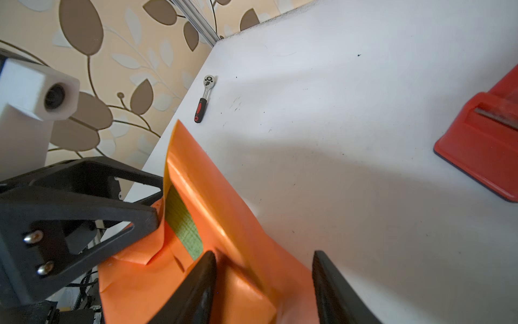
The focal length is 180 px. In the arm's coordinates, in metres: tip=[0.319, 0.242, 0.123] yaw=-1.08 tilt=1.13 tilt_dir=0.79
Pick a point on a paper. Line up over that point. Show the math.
Paper: pixel (224, 221)
Where the gripper would land: (263, 261)
Offset right in the picture: about -0.007 m
Offset up in the picture: about 0.015 m
Picture right, in the arm's axes = (cos(yaw), sin(yaw)) = (cos(-1.08), sin(-1.08)) = (0.471, -0.882)
Picture up, in the arm's axes = (-sin(yaw), cos(yaw)) = (0.882, 0.471)
Move = offset right * picture right + offset up * picture up = -0.007 * (0.471, -0.882) + 0.015 * (0.882, 0.471) = (0.010, 0.013) m
New position = tip + move = (0.319, 0.242) + (0.010, 0.013) = (0.329, 0.255) m
Length of the move = sqrt(0.010^2 + 0.013^2) = 0.016 m
Lined up to begin with (within 0.02 m)? 0.016 < 0.02, so yes
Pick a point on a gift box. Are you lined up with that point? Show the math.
Gift box: pixel (185, 224)
Where the gripper would land: (263, 261)
Offset right in the picture: about -0.054 m
Offset up in the picture: about 0.023 m
Picture right, in the arm's axes = (cos(yaw), sin(yaw)) = (cos(-1.08), sin(-1.08)) = (0.471, -0.882)
Picture up, in the arm's axes = (-sin(yaw), cos(yaw)) = (0.882, 0.471)
Move = offset right * picture right + offset up * picture up = -0.054 * (0.471, -0.882) + 0.023 * (0.882, 0.471) = (-0.005, 0.058) m
New position = tip + move = (0.319, 0.242) + (-0.005, 0.058) = (0.314, 0.300) m
Length of the move = sqrt((-0.005)^2 + 0.058^2) = 0.058 m
Lined up (within 0.02 m)? 0.058 >= 0.02, so no
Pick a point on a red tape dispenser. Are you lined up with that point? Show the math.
Red tape dispenser: pixel (476, 157)
Where the gripper would land: (263, 261)
Offset right in the picture: about 0.130 m
Offset up in the picture: about 0.061 m
Picture right, in the arm's axes = (cos(yaw), sin(yaw)) = (cos(-1.08), sin(-1.08)) = (0.471, -0.882)
Picture up, in the arm's axes = (-sin(yaw), cos(yaw)) = (0.882, 0.471)
Move = offset right * picture right + offset up * picture up = 0.130 * (0.471, -0.882) + 0.061 * (0.882, 0.471) = (0.115, -0.086) m
New position = tip + move = (0.319, 0.242) + (0.115, -0.086) = (0.434, 0.156) m
Length of the move = sqrt(0.115^2 + (-0.086)^2) = 0.144 m
Lined up (within 0.02 m)? 0.144 >= 0.02, so no
